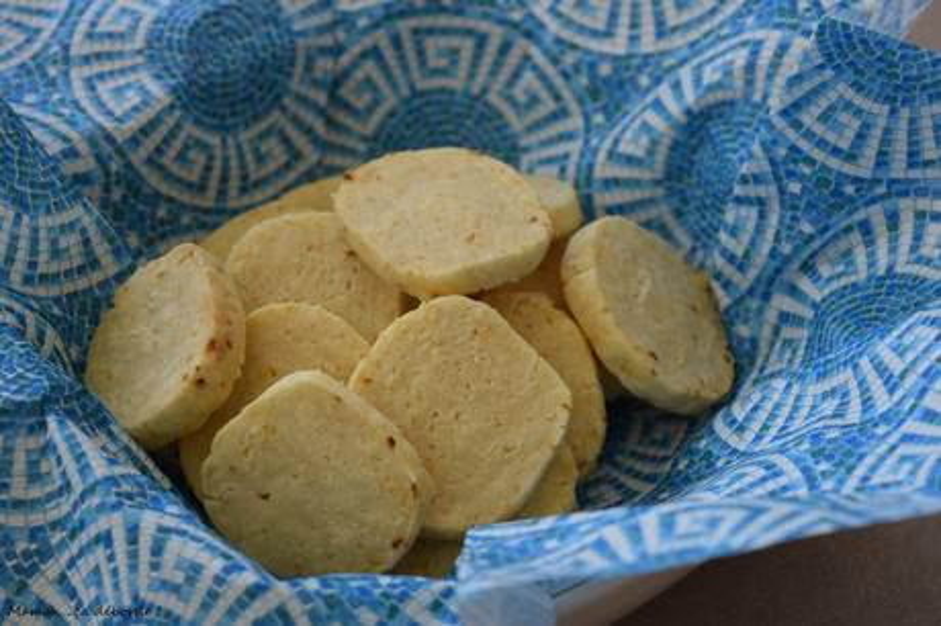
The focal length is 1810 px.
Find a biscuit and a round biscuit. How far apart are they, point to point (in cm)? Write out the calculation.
Biscuit: at (467, 408), depth ≈ 37.2 cm
Round biscuit: at (273, 363), depth ≈ 38.3 cm
Offset in the image plane ≈ 4.2 cm
Depth offset = 38.3 − 37.2 = 1.1 cm
Distance = √(offset in the image plane² + depth offset²) = √(4.2² + 1.1²) = 4.3 cm
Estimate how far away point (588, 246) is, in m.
0.395
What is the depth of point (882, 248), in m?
0.381
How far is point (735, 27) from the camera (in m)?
0.419
